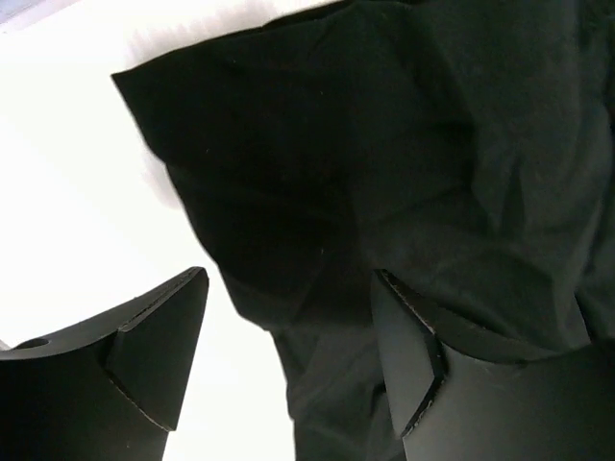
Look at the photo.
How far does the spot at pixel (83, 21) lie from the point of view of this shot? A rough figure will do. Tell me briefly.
About 5 inches.

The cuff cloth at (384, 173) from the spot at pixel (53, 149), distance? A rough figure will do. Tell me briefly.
Close to 6 inches.

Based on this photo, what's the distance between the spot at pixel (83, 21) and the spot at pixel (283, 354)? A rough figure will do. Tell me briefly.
About 8 inches.

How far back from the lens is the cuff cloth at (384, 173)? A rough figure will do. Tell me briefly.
6 inches from the camera.

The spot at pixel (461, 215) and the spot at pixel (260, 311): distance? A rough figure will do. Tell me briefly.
Roughly 4 inches.

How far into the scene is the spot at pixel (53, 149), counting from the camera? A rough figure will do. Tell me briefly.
6 inches, roughly.

